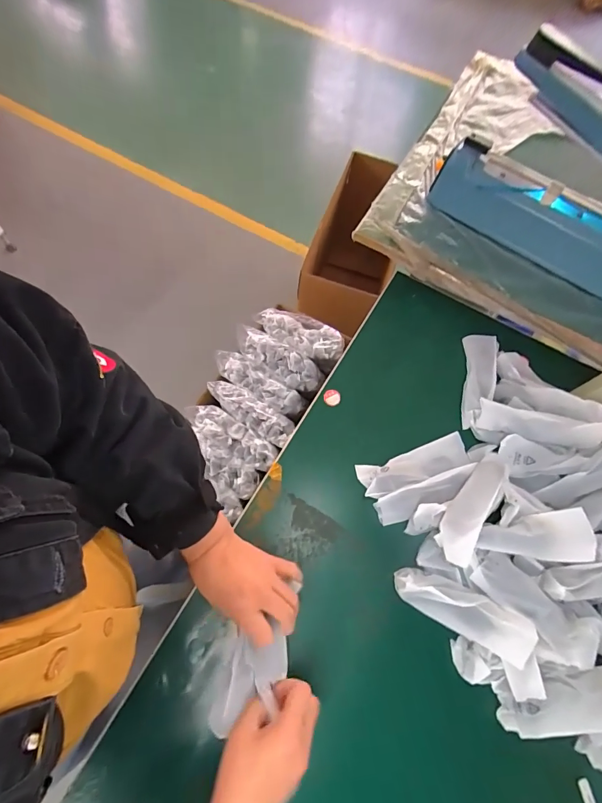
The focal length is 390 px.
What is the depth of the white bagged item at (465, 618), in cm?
44.2
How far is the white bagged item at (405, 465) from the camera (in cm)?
51.8
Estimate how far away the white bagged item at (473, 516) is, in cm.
47.5
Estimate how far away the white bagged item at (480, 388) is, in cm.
57.4
